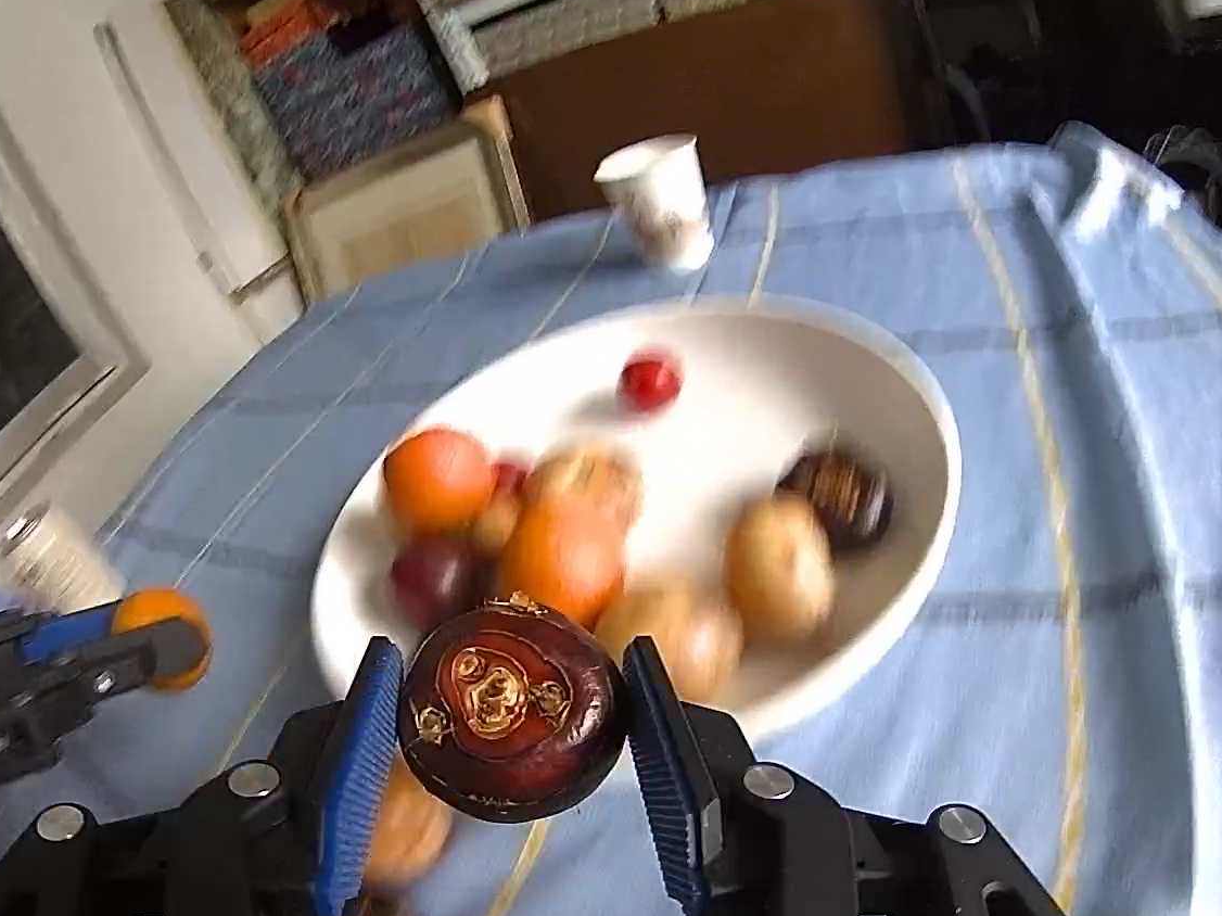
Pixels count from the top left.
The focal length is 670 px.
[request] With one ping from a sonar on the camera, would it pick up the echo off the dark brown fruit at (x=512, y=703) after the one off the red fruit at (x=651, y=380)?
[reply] no
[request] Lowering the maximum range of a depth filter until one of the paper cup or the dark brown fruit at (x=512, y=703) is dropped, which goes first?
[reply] the paper cup
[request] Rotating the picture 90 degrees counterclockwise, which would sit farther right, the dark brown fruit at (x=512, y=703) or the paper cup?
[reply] the dark brown fruit
